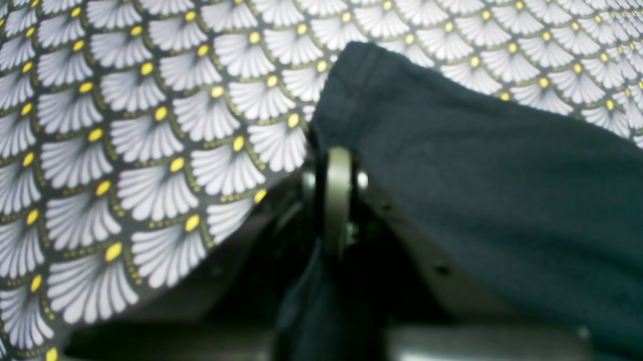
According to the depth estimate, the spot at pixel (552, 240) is 11.3 centimetres from the camera.
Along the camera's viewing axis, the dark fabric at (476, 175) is 12.4 centimetres out.
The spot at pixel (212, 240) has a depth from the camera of 10.9 centimetres.
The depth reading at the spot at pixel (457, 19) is 16.3 centimetres.
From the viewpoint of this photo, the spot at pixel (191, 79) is 13.3 centimetres away.
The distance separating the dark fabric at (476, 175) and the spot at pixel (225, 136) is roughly 11.6 centimetres.
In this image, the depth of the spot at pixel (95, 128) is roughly 12.0 centimetres.
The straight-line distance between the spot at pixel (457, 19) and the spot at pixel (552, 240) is 13.4 centimetres.
